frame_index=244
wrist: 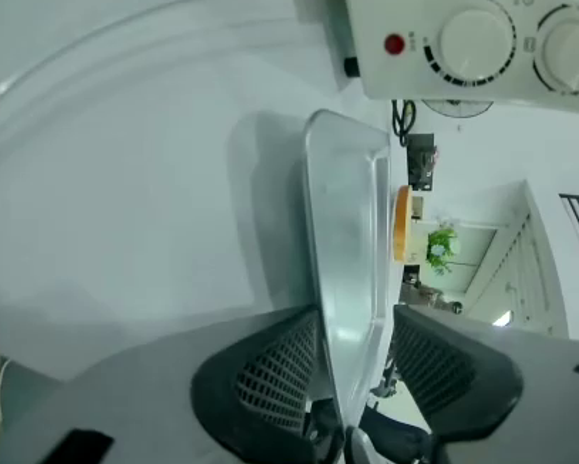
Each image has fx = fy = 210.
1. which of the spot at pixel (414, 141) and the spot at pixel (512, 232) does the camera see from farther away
The spot at pixel (512, 232)
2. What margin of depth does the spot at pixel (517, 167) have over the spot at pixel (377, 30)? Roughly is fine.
5 feet
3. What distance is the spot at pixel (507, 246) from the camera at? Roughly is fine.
9 feet
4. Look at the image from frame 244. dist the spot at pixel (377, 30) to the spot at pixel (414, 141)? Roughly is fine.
9 feet
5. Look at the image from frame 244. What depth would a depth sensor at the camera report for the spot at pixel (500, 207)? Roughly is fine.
8 feet
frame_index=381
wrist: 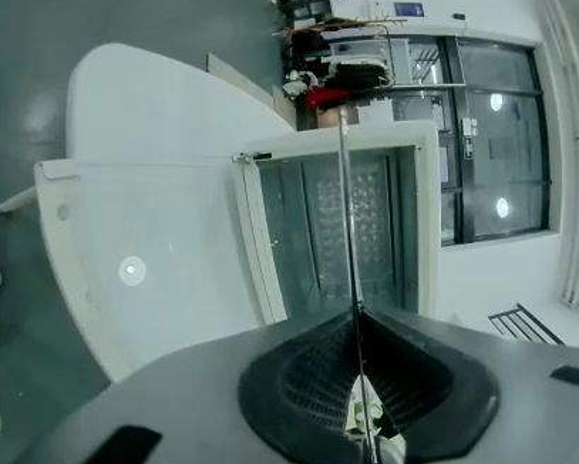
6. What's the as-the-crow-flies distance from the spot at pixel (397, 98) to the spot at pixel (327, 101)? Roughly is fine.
4 feet
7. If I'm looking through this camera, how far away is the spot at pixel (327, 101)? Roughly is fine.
8 feet
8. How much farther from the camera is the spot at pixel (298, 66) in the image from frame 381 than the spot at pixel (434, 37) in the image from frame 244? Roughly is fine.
8 feet
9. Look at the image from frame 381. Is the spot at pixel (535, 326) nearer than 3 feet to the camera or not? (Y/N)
N
